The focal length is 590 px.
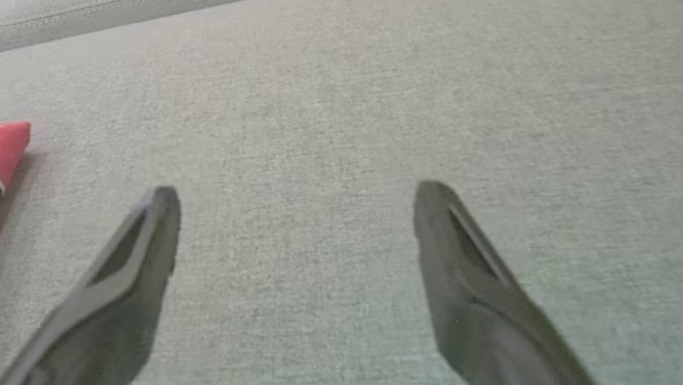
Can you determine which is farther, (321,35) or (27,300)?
(321,35)

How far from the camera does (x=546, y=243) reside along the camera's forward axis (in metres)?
0.184

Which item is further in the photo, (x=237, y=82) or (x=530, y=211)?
(x=237, y=82)

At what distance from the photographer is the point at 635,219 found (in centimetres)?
18.7

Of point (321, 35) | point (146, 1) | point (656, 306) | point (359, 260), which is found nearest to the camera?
point (656, 306)

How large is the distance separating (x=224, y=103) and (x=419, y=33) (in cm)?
10.2

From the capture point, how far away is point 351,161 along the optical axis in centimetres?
22.1

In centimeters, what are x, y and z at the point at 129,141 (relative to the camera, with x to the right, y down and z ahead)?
(-9.5, -2.3, 25.5)

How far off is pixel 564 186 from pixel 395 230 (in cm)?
5.7

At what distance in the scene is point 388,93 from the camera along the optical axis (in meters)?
0.252

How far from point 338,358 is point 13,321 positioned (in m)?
0.111

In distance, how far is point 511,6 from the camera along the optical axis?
0.991ft

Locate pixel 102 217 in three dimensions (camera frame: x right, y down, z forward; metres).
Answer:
(-0.091, 0.010, 0.219)

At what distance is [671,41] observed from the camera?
0.255m

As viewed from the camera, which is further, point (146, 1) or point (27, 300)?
point (146, 1)

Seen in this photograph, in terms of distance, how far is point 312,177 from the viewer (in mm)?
218

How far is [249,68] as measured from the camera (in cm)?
29.0

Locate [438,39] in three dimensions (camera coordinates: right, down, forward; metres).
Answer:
(0.046, -0.073, 0.282)

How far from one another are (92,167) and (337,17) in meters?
0.159

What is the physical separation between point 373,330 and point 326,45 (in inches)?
6.69

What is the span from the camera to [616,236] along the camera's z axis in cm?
18.3

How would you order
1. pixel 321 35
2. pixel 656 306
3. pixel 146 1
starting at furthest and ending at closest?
pixel 146 1 → pixel 321 35 → pixel 656 306

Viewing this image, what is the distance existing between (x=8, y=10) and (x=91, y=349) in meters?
0.623
